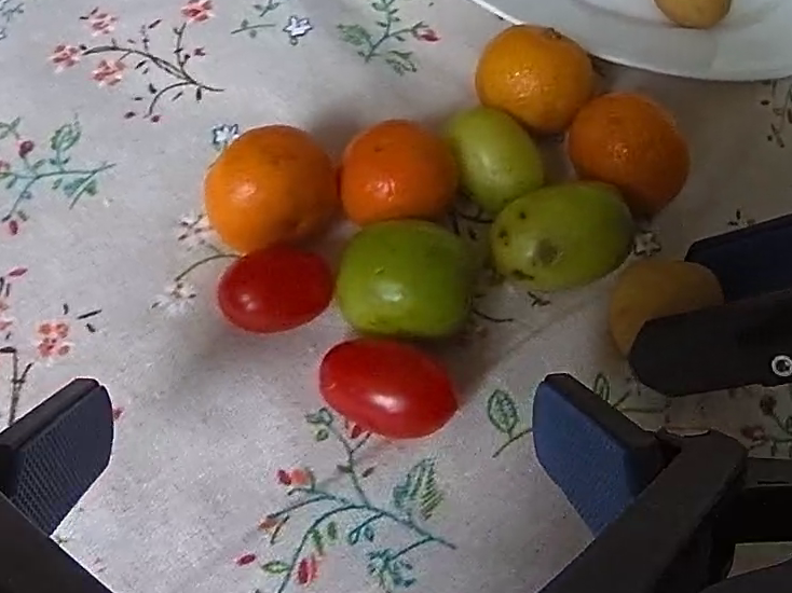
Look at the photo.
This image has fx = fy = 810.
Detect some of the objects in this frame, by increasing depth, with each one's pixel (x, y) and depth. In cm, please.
- red cherry tomato: [394, 389]; 16.8 cm
- green fruit: [406, 278]; 17.5 cm
- red cherry tomato: [275, 289]; 18.4 cm
- green fruit: [568, 234]; 18.4 cm
- green fruit: [499, 162]; 20.3 cm

